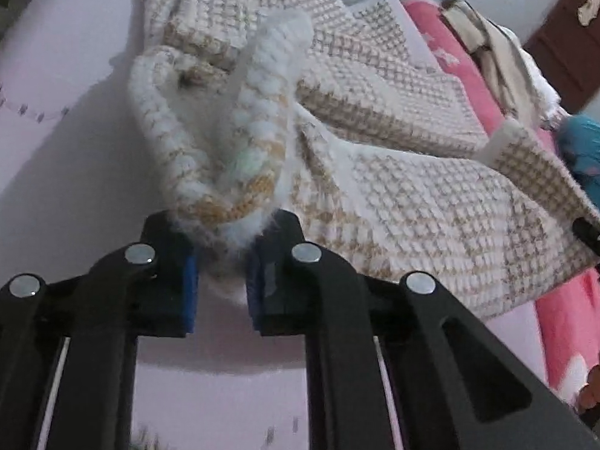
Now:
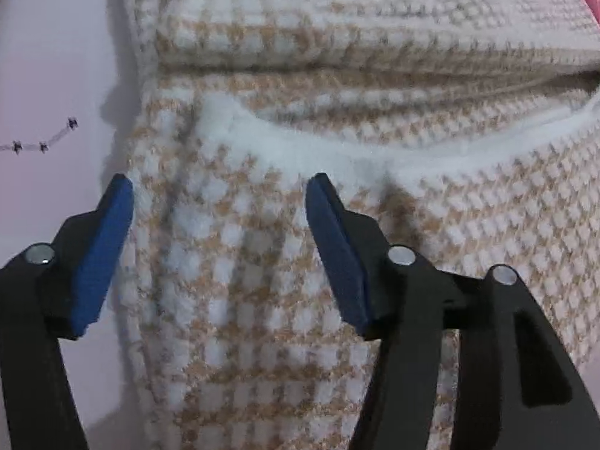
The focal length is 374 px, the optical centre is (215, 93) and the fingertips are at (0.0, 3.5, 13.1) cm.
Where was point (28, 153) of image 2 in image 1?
[27, 119]
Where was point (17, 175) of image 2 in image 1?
[11, 134]
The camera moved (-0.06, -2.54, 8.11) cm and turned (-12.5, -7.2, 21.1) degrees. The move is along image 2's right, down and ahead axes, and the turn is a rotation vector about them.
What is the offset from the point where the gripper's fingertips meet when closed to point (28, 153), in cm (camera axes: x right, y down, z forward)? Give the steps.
In image 1: (27, 119)
Lens distortion: large, but it mostly cancels out here
Without the rotation = (27, 119) rotated by (12.5, 7.2, -21.1) degrees = (89, 94)
Parallax in x = 89 - 28 = 61 px
Pixels from centre = 89 - 215 = -126 px
Depth = (focal length × move right - pixels from centre × move ahead) / parallax = (374 × (-0.06) - (-126) × 8.11) / 61 = (-22.44 - (-1021.86)) / 61 = 999.42 / 61 = 16.4 cm
Right of the camera ≈ -9.1 cm
Down from the camera ≈ 2.9 cm
Offset = (right, down, depth) - fingertips = (-9.1, 2.9, 16.4) - (0.0, 3.5, 13.1) = (-9.1, -0.6, 3.3) cm
Between the fingers? no
